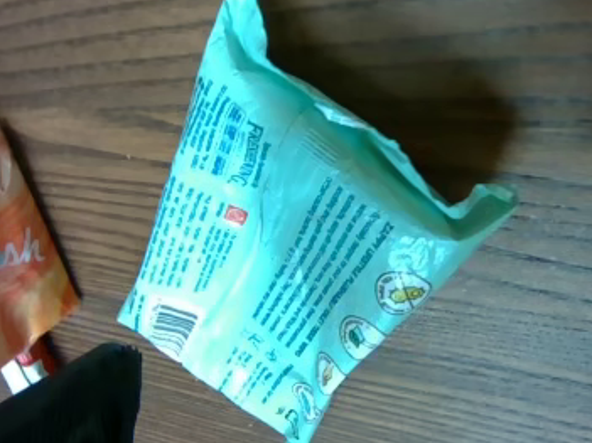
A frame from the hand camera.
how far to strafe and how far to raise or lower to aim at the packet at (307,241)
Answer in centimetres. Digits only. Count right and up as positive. -1.5, 0.4
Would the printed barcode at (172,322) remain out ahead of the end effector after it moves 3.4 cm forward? yes
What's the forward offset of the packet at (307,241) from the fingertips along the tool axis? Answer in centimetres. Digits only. 3.8
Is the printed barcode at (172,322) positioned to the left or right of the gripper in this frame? left
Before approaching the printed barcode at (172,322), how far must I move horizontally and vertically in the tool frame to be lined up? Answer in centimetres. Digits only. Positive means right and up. -6.1, -3.9
